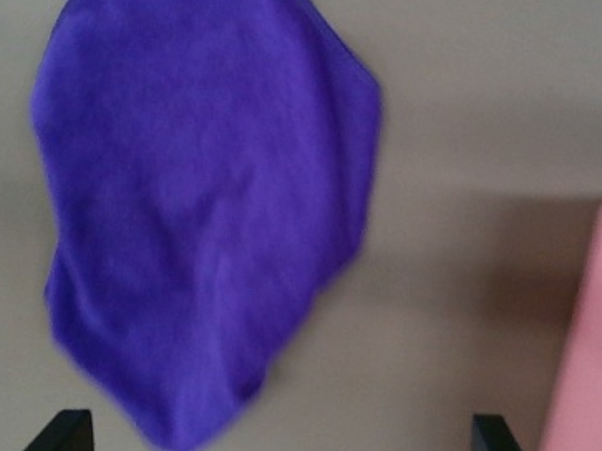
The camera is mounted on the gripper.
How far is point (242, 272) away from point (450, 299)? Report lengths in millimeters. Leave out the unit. 124
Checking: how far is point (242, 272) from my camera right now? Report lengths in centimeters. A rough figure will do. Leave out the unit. 36
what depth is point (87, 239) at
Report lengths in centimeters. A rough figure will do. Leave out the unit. 37
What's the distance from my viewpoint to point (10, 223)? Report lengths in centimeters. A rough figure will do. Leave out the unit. 39
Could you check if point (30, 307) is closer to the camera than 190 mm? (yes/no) no
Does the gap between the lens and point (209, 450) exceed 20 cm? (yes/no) yes
